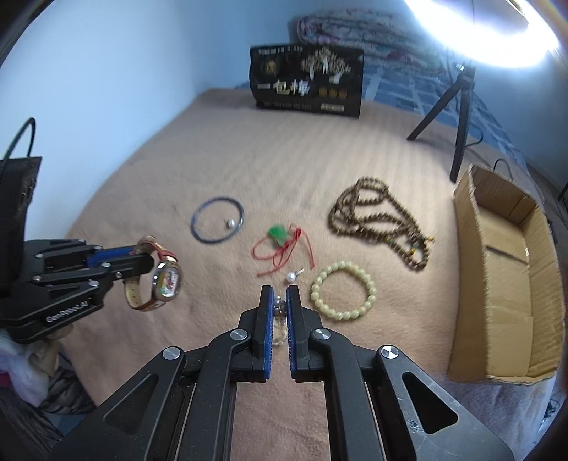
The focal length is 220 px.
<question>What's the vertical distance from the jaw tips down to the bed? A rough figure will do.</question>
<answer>Roughly 0.07 m</answer>
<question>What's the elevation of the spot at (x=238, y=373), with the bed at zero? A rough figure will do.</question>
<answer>Roughly 0.12 m</answer>
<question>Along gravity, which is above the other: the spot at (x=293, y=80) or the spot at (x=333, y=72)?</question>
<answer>The spot at (x=333, y=72)</answer>
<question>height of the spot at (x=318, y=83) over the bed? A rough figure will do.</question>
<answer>Roughly 0.07 m</answer>
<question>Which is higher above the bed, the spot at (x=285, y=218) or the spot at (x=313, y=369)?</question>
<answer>The spot at (x=313, y=369)</answer>
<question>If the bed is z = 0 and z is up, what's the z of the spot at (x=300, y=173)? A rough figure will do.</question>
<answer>Roughly 0.00 m</answer>
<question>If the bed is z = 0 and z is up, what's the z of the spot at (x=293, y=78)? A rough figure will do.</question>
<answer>Roughly 0.07 m</answer>
